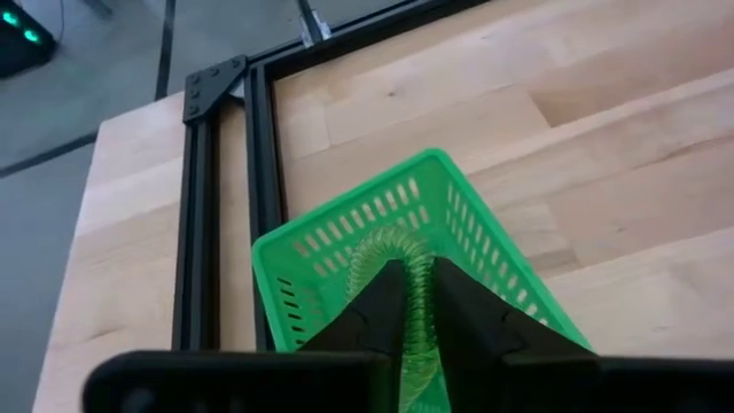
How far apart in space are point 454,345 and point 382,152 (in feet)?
0.701

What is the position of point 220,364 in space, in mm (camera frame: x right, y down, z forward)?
(-14, 14, 34)

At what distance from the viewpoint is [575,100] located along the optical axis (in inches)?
9.94

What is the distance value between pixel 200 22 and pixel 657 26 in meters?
2.353

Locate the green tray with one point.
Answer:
[343,247]

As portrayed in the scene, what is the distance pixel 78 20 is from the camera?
2497 mm

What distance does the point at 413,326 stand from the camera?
91mm

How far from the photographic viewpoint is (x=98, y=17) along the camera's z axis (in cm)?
243.9

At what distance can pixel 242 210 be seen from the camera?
27.8 cm

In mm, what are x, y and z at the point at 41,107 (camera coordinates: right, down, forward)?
(-1864, -585, 2087)

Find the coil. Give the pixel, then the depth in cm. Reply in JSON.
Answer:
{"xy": [415, 299], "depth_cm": 9.3}

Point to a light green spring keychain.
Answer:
[384, 247]

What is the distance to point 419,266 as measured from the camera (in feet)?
0.320

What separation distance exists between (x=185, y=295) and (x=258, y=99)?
0.167 m

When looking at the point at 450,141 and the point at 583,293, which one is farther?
the point at 450,141

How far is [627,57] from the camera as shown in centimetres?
25.8

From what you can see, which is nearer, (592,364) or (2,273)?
(592,364)

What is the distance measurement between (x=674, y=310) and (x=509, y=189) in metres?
0.103

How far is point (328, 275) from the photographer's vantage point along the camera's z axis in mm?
227

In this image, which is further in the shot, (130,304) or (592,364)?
(130,304)
